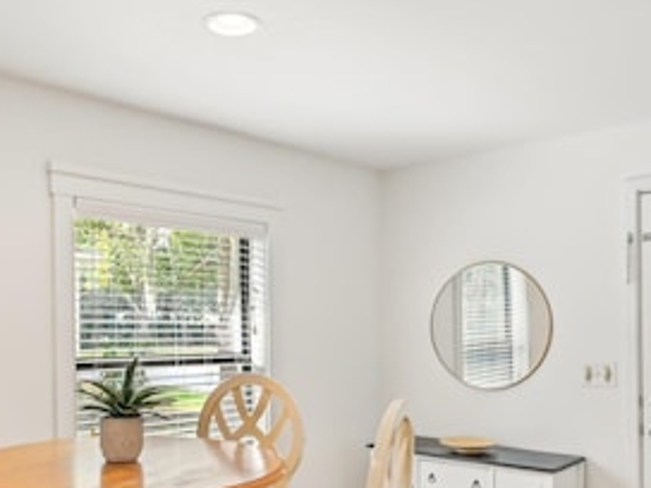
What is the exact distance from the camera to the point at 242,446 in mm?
2150

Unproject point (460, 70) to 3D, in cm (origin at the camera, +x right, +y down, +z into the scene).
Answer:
(49, -63, 288)

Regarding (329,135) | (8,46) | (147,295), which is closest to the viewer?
(8,46)

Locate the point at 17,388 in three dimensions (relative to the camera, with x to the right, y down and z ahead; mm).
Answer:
(-1173, 549, 2582)

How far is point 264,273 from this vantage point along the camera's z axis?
12.1 feet

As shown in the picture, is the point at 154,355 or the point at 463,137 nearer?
the point at 154,355

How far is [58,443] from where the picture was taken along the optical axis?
6.91ft

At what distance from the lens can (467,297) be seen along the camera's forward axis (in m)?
4.09

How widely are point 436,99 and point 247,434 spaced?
1.61m

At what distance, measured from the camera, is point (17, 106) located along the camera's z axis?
273cm

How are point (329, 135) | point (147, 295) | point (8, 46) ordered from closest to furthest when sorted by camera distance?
1. point (8, 46)
2. point (147, 295)
3. point (329, 135)

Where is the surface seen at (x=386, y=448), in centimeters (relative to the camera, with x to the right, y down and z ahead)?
(13, 44, 153)

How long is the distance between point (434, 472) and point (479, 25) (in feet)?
7.15

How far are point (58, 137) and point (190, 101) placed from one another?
57 centimetres

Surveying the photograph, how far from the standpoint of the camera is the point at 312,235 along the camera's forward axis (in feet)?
13.2

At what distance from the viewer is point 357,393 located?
4181 millimetres

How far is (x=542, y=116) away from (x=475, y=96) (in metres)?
0.47

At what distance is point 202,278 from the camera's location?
3.43 metres

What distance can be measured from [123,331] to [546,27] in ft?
6.41

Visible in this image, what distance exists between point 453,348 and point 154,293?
5.89 feet

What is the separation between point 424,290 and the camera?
4.26 m

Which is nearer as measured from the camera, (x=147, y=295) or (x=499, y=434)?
(x=147, y=295)

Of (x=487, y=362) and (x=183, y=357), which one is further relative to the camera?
(x=487, y=362)
